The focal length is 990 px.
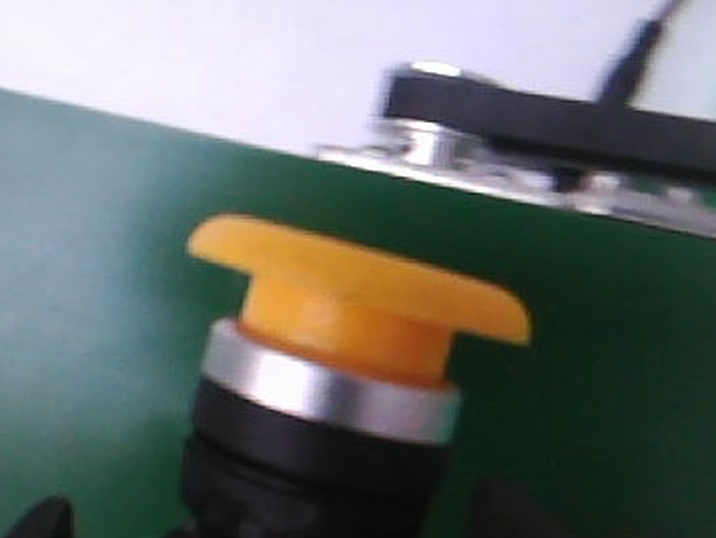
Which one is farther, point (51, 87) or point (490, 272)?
point (51, 87)

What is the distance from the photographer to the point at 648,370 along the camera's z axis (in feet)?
0.634

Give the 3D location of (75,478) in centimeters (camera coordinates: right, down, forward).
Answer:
(-5.3, 3.9, 17.9)

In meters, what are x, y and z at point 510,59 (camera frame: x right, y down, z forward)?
(0.038, -0.053, 0.259)

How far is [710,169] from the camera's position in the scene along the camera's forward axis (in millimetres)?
200

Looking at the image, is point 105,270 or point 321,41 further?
point 321,41

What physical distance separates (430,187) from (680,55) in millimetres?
109

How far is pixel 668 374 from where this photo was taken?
0.635 feet

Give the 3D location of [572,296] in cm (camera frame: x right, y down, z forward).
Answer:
(4.0, 0.5, 19.1)

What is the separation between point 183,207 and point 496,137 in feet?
0.214

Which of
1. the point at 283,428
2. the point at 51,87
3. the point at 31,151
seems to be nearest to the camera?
the point at 283,428

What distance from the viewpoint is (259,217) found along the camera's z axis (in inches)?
7.23

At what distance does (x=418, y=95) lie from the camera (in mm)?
205

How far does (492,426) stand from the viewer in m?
0.189

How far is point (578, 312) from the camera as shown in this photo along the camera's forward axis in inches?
7.53

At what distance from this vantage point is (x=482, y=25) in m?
0.258

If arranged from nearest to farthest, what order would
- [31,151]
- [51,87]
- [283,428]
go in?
1. [283,428]
2. [31,151]
3. [51,87]

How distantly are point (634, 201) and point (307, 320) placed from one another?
109mm

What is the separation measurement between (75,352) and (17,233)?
0.024 metres

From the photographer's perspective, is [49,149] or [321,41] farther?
[321,41]

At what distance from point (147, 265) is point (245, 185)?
24 mm

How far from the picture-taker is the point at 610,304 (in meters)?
0.192

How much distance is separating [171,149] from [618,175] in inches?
3.48
